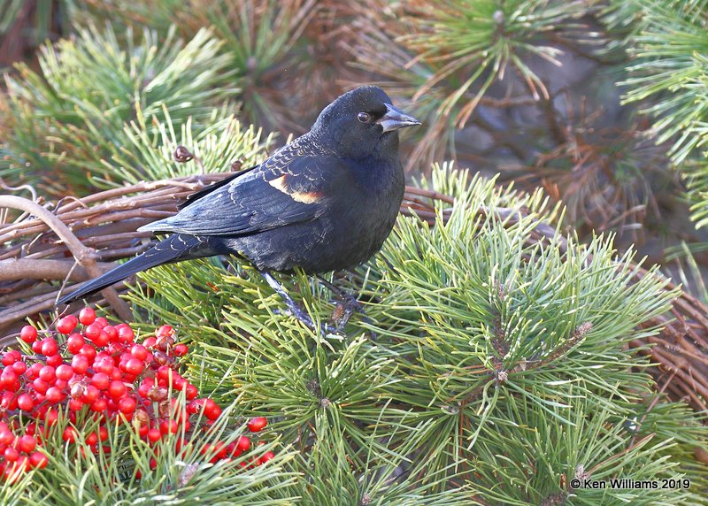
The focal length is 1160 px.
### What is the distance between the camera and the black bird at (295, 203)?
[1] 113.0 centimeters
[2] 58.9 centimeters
[2] 58.9 centimeters

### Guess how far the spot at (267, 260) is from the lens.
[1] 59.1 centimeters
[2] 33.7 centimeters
[1] 59.1 centimeters

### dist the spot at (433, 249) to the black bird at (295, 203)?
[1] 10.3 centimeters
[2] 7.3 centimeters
[1] 10.3 centimeters

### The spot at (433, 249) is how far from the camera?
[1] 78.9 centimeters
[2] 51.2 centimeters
[2] 51.2 centimeters

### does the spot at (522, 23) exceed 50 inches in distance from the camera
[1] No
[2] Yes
[1] No

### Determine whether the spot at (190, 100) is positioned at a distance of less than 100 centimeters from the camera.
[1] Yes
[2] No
[1] Yes

